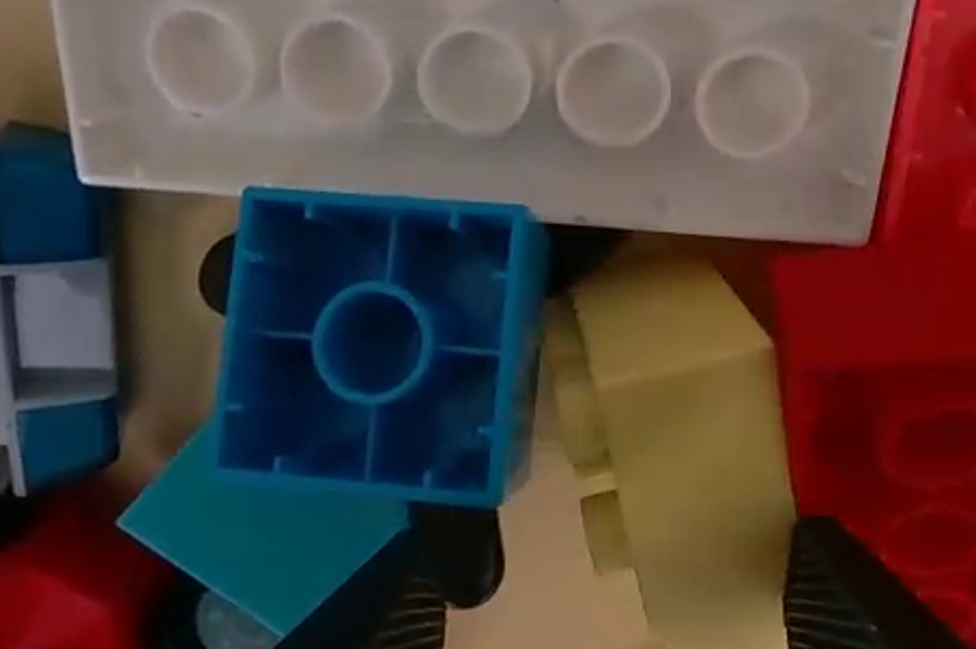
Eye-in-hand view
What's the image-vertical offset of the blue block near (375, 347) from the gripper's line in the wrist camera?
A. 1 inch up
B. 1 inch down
A.
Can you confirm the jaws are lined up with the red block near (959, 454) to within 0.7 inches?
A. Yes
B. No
B.
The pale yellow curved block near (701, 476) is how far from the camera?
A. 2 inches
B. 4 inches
B.
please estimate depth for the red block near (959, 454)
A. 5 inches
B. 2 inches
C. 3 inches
C.
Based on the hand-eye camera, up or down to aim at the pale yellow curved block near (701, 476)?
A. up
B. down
A.
